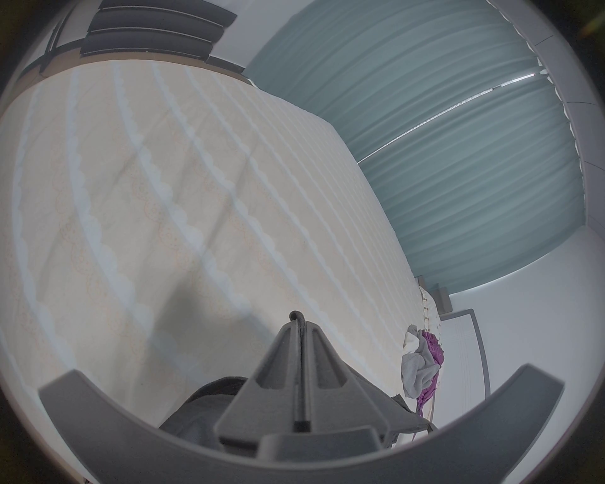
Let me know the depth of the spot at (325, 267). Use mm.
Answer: That's 292 millimeters.
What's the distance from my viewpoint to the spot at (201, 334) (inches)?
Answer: It's roughly 4.6 inches from the lens.
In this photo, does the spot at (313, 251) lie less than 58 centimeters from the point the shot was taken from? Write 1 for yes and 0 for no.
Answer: 1
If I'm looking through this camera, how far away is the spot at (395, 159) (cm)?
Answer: Its depth is about 117.4 centimeters.
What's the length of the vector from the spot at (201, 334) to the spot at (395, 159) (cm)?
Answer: My estimate is 157.6 centimeters.
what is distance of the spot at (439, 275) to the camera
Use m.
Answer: Its depth is about 1.445 meters.
